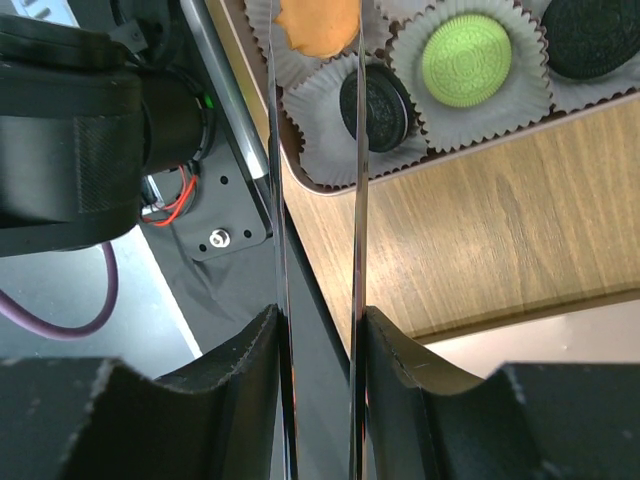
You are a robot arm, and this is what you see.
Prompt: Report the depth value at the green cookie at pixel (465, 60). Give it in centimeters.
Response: Roughly 19.8 cm

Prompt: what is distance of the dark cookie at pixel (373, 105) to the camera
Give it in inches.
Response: Roughly 8.0 in

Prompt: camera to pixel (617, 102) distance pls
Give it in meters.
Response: Roughly 0.159 m

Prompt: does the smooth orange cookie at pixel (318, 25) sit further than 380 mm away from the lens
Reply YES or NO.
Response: NO

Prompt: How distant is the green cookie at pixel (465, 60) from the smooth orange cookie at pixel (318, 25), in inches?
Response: Roughly 3.0 in

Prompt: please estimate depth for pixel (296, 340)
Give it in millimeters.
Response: Roughly 306 mm

